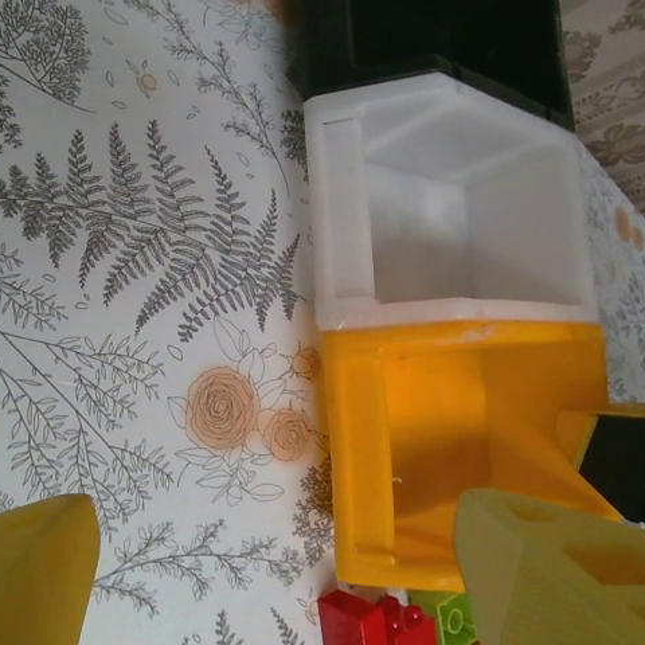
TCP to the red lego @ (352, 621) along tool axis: 9.2 centimetres.
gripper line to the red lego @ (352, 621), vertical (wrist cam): Down: 16.5 centimetres.
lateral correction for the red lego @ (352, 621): Right: 3.9 centimetres.
